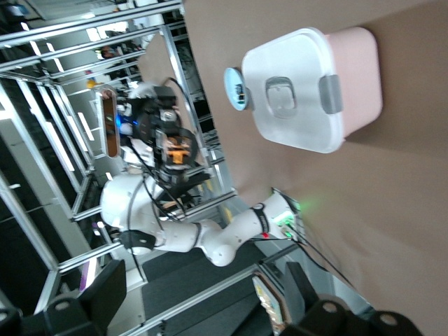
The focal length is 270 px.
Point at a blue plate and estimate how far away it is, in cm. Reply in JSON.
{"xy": [234, 82], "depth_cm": 115.9}
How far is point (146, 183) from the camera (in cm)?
71.6
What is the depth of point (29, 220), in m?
1.468
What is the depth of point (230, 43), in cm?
107.9
